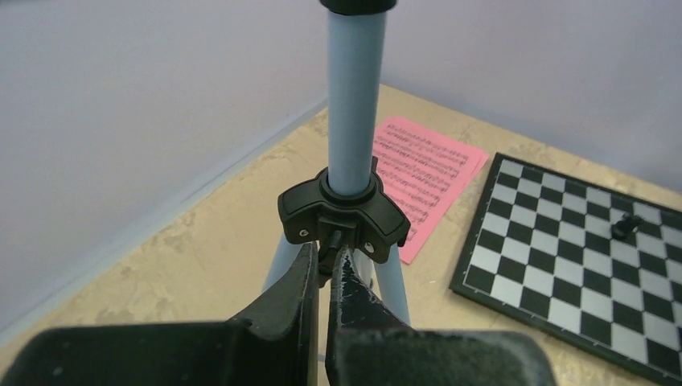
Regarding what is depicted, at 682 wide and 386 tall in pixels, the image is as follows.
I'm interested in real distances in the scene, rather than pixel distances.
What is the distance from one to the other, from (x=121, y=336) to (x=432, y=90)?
0.833 meters

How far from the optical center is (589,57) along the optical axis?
58.9 centimetres

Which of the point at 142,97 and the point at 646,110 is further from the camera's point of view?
the point at 646,110

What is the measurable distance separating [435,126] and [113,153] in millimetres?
575

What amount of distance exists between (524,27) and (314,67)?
1.335 ft

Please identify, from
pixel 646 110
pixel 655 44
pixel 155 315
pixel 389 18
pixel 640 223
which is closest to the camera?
pixel 155 315

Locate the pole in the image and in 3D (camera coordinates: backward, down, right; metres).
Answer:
(355, 96), at (-0.120, -0.034, 0.003)

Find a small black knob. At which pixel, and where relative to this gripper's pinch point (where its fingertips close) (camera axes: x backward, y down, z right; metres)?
(334, 242), offset (-0.005, -0.004, 0.003)

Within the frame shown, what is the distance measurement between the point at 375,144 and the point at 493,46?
0.295 m

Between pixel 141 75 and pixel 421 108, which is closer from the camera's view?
pixel 141 75

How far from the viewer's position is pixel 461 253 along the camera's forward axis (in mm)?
488

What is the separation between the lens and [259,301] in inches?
3.45

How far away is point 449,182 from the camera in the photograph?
0.615 m

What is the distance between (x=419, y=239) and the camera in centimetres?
52.7

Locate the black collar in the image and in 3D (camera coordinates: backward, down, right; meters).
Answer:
(341, 211), at (-0.154, 0.007, -0.002)

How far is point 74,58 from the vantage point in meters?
0.378

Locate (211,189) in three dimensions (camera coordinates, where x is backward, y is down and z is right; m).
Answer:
(-0.587, -0.011, -0.229)

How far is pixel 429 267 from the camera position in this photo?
494mm

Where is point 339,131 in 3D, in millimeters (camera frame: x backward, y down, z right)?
(-132, -25, -3)

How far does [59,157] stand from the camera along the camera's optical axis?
0.406m
